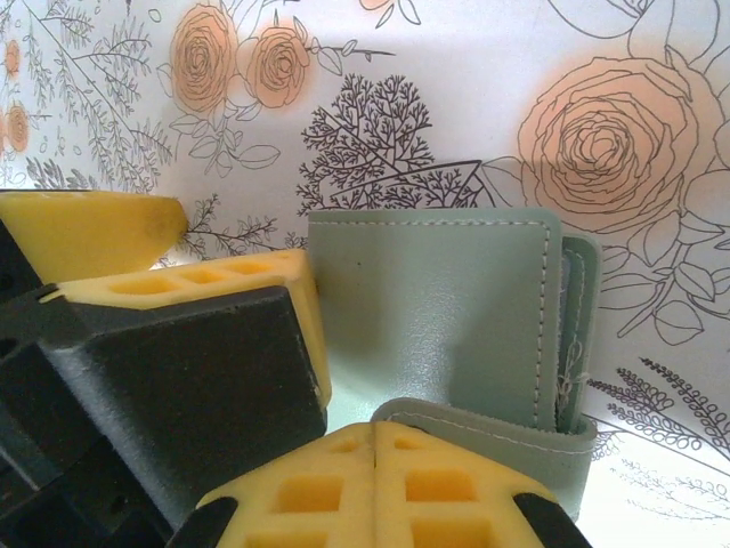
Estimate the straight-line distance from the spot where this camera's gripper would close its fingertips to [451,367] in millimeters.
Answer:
26

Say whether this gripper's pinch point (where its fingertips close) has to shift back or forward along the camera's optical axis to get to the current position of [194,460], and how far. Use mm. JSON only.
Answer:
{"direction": "back", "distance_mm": 20}

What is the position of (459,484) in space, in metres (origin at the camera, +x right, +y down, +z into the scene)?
(0.014, 0.034, 0.071)

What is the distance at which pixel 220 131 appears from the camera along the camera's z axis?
0.17 meters

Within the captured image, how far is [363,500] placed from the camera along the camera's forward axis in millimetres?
62

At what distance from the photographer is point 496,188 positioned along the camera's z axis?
11.5 cm

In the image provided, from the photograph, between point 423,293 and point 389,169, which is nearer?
point 423,293

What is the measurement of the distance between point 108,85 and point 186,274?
0.558ft

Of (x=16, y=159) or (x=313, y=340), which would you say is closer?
(x=313, y=340)

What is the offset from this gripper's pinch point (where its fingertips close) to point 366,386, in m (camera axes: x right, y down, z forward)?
(-0.002, -0.004, 0.030)

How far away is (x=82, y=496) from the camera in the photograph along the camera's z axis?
6.7 cm

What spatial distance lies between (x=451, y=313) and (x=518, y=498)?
4.8 centimetres

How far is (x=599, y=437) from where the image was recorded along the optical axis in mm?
108

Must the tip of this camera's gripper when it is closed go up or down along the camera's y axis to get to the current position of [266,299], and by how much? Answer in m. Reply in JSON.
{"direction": "up", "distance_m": 0.031}

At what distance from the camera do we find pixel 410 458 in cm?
7.4

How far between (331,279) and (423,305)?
0.099ft

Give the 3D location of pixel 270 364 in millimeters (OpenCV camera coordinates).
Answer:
(-18, 17, 82)

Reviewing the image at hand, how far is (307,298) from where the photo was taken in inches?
3.87

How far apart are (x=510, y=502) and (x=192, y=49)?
0.608 ft

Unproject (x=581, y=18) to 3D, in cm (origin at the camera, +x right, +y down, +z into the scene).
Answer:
(4.8, -5.8, 10.0)

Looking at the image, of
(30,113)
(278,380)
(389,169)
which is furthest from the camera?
(30,113)

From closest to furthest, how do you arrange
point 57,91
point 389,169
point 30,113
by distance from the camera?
point 389,169 < point 57,91 < point 30,113

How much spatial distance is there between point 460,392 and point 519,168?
0.06 meters

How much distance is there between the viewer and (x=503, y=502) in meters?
0.06

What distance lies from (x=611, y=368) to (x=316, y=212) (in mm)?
86

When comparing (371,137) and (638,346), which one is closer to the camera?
(638,346)

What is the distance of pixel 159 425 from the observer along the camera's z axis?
0.07 meters
